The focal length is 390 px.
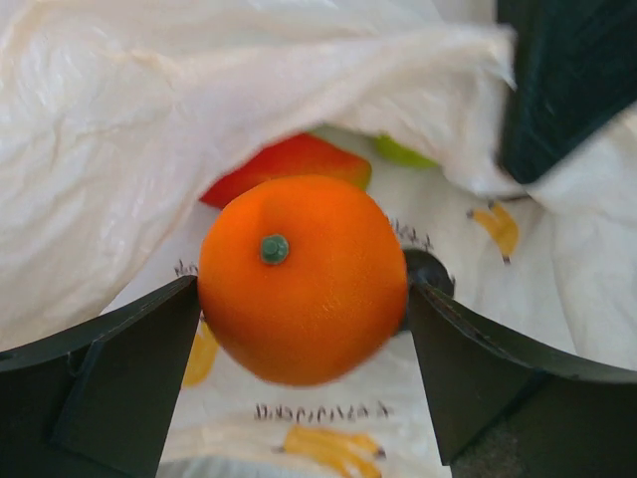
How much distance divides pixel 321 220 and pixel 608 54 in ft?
0.288

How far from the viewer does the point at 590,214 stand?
31.8 centimetres

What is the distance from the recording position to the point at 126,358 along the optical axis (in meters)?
0.094

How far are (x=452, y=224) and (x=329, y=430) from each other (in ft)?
0.553

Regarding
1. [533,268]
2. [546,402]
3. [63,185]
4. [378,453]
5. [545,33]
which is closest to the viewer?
[546,402]

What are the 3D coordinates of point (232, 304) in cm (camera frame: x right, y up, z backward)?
(-2.7, -2.0, -12.8)

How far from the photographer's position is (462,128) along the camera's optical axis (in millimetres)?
106

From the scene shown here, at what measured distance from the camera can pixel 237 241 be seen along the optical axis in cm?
13.2

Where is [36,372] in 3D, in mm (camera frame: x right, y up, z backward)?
(-47, -22, -65)

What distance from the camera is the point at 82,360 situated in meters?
0.077

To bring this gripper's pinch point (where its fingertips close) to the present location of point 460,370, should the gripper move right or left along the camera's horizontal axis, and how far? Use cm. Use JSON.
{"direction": "right", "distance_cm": 4.1}

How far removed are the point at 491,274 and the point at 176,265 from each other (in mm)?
225

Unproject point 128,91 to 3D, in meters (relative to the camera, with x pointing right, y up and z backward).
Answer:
(-0.127, 0.103, -0.263)

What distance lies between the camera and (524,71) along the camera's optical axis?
0.325ft

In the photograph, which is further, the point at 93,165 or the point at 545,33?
the point at 93,165

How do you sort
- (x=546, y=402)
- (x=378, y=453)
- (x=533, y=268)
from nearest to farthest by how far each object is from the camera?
(x=546, y=402)
(x=378, y=453)
(x=533, y=268)

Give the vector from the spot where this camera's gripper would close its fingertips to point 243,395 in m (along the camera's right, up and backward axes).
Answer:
(-0.037, -0.070, -0.073)

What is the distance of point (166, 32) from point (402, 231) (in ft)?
0.716

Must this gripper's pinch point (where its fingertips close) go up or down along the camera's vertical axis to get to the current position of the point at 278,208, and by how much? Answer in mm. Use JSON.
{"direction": "up", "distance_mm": 29}

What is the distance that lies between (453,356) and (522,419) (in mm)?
35

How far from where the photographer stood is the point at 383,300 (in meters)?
0.130

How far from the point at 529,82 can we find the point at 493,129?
1.4cm

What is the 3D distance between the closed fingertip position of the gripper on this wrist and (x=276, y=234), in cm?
3.1

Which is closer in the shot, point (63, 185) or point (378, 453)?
point (378, 453)

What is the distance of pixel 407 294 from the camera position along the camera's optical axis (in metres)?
0.143

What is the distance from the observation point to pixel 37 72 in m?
0.254

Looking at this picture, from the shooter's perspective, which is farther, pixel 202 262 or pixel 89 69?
pixel 89 69
